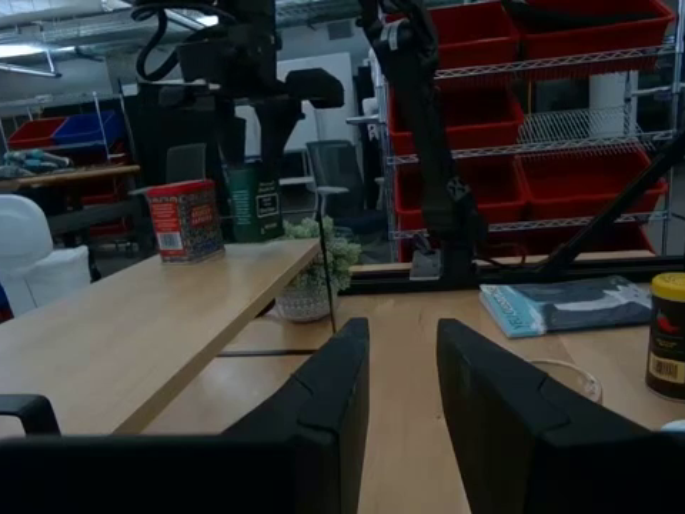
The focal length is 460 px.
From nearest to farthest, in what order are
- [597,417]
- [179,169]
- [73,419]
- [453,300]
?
[597,417] < [73,419] < [453,300] < [179,169]

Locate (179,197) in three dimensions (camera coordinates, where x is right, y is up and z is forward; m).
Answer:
(-0.163, 0.059, 0.471)

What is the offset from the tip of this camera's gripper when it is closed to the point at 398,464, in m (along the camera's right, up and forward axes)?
(0.029, -0.144, 0.252)

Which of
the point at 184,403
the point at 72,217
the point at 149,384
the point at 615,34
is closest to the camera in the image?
the point at 149,384

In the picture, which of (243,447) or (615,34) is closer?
(243,447)

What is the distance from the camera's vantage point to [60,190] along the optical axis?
3.613 meters

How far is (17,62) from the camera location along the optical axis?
4.604 meters

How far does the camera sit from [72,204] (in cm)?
370.4

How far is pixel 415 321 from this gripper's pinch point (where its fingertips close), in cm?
53.8

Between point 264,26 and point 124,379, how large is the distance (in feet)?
1.102

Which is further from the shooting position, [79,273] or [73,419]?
[79,273]

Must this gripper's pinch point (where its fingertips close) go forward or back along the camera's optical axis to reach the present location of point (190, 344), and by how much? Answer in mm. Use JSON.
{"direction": "forward", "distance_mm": 174}

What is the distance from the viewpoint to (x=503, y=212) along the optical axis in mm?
1991

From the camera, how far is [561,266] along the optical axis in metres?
0.714

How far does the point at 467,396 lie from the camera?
8.5 centimetres

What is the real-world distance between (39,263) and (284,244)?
2.535m

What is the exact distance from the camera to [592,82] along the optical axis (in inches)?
86.74

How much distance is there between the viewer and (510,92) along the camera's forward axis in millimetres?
2118

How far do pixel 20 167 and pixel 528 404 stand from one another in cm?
394.6

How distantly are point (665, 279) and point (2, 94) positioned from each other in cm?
577.3

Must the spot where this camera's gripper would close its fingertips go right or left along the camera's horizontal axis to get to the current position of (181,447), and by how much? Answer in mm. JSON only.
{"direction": "left", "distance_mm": 29}

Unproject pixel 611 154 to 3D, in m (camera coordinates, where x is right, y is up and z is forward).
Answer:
(1.228, 0.466, 2.040)

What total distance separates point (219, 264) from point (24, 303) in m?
2.652

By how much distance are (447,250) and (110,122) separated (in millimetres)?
3865

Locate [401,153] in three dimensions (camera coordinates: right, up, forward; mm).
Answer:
(270, 468, 2092)

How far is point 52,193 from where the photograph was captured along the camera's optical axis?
11.507 feet

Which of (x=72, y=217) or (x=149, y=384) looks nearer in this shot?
(x=149, y=384)
